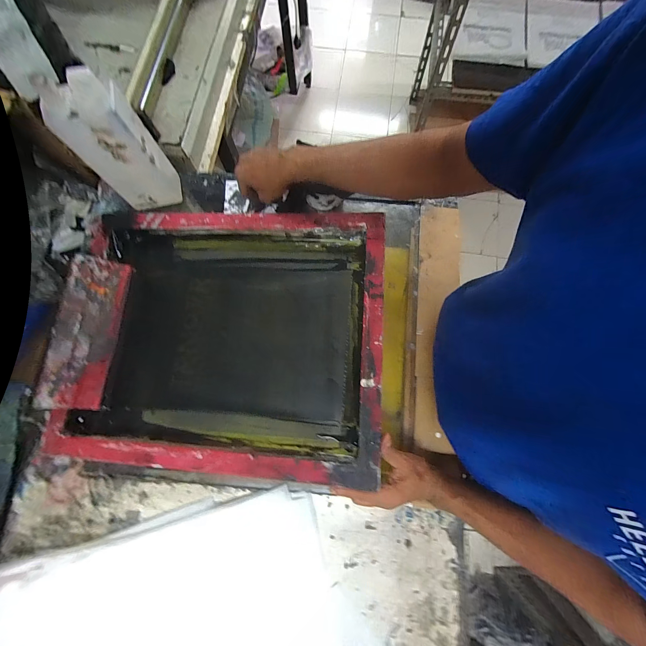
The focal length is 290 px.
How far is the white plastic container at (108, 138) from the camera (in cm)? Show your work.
Edges: (40, 76), (170, 206)
True span ≈ 29.9 cm
Span in pixels = sqrt((170 - 40)^2 + (206 - 76)^2) = 184 px
Distance = focal length * true span / span in pixels = 290 * 29.9 / 184 = 47.1 cm
